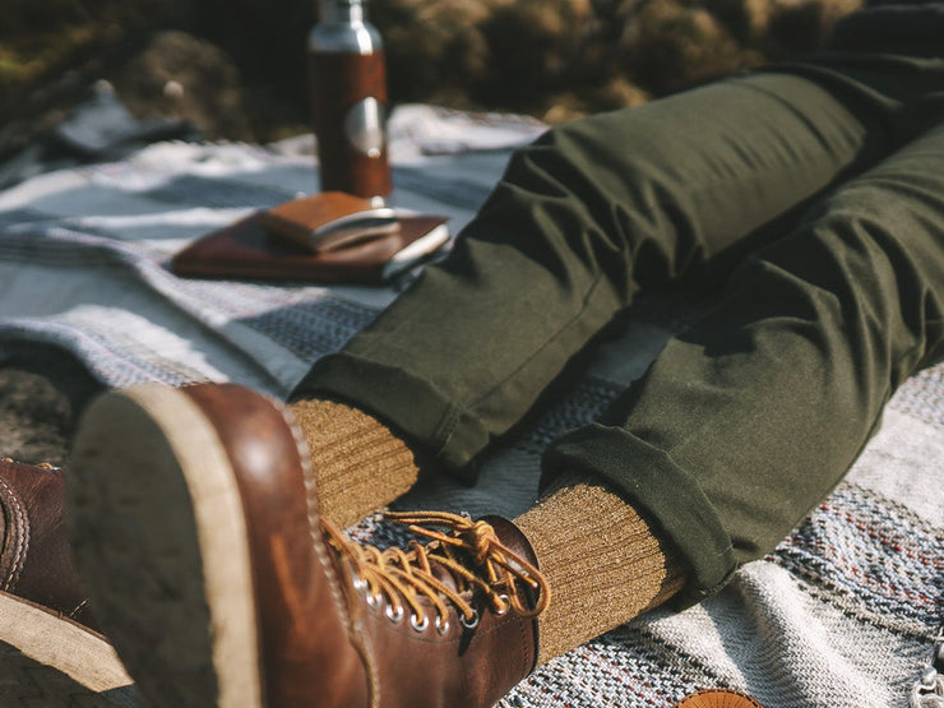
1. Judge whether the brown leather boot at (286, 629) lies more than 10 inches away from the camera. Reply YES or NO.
YES
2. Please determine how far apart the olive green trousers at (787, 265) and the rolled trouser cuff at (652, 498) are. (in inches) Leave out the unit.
9.0
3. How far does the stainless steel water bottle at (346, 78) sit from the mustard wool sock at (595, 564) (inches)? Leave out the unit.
33.4
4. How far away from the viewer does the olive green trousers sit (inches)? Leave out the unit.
40.7
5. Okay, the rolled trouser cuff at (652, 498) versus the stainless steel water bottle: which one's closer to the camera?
rolled trouser cuff
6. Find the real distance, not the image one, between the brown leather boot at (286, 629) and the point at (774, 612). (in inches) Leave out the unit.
14.4
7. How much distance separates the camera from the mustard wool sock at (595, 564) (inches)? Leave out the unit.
35.6
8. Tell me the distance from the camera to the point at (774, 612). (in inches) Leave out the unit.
38.1
